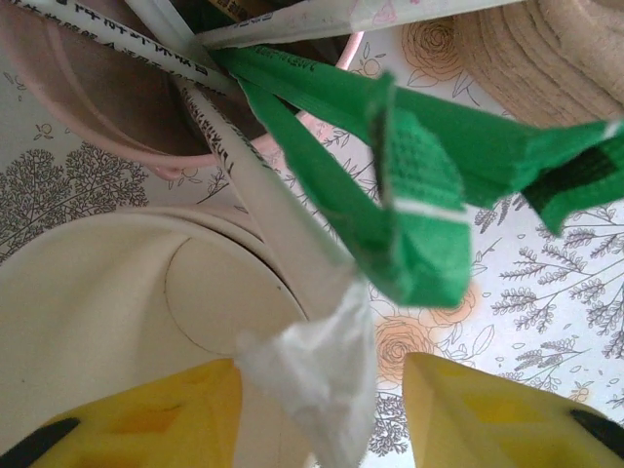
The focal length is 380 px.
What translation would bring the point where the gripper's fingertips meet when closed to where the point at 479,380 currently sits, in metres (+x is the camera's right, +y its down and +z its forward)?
(0.031, -0.005, -0.019)

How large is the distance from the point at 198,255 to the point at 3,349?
86 millimetres

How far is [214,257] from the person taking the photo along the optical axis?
0.568 feet

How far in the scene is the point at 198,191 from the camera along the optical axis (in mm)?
213

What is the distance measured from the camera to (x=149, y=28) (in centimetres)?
13.1

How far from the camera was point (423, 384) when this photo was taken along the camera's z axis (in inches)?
2.95

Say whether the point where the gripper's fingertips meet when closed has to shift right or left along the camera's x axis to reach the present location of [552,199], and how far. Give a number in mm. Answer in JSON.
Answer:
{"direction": "right", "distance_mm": 26}

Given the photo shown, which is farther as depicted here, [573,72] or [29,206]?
[29,206]

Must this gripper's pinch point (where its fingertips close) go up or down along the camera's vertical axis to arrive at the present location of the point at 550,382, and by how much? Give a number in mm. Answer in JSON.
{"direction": "down", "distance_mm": 53}

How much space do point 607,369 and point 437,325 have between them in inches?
4.09

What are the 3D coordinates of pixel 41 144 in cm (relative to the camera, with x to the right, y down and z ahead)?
(-15.5, -5.1, 21.2)

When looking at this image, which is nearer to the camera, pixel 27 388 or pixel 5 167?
pixel 27 388

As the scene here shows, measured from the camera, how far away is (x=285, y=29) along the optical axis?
0.107 m

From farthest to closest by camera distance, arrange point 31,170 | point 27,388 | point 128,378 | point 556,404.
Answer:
point 31,170
point 128,378
point 27,388
point 556,404

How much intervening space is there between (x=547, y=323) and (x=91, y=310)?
22.9 centimetres

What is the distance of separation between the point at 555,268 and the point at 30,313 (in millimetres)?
238

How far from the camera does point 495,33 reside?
129 millimetres

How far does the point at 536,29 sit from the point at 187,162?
0.364 ft

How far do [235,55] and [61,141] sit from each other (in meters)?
0.142

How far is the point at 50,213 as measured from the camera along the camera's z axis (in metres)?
0.218

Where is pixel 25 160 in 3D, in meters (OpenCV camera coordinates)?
(-0.165, -0.042, 0.214)

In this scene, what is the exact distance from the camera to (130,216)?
77 mm

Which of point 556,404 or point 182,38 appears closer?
point 556,404

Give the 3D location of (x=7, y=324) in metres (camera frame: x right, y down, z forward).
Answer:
(-0.074, 0.021, 0.090)

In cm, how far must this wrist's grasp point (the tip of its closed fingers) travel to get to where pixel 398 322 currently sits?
13.6

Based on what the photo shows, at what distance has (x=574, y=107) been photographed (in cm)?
12.7

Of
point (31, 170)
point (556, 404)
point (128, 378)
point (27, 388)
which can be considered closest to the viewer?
point (556, 404)
